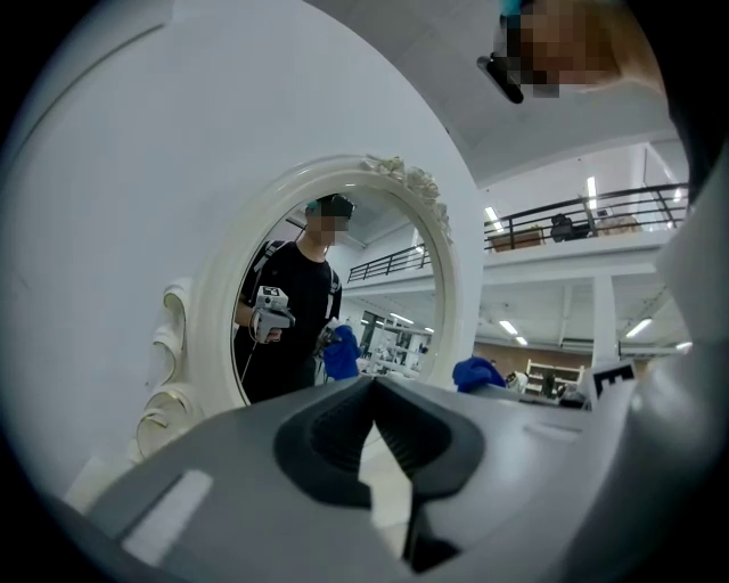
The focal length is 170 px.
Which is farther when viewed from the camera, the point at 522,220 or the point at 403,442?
the point at 522,220

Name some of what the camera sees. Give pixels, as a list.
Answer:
- mirror [341, 297]

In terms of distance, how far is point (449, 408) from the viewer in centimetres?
6.2

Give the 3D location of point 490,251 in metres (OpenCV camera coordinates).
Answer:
(2.209, -0.725, 2.714)

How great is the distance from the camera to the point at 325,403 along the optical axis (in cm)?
7.0

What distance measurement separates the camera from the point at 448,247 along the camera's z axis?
0.420 m

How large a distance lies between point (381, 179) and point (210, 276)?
0.337 metres

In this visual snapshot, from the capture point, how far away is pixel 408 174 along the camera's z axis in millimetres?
335

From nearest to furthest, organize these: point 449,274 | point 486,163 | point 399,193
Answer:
point 399,193 < point 449,274 < point 486,163

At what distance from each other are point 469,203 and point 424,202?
1.513 feet

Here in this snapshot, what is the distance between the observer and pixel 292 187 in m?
0.215

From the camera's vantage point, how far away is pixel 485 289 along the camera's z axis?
263.5 centimetres

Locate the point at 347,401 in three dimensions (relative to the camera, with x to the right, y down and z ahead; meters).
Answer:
(-0.011, 0.057, 0.080)

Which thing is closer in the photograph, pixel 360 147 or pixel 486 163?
pixel 360 147

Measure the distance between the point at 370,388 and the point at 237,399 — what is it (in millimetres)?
216

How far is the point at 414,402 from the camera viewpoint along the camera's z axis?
0.072 meters

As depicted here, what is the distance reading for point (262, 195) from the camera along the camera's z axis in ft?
0.641

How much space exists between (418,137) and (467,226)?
0.376m
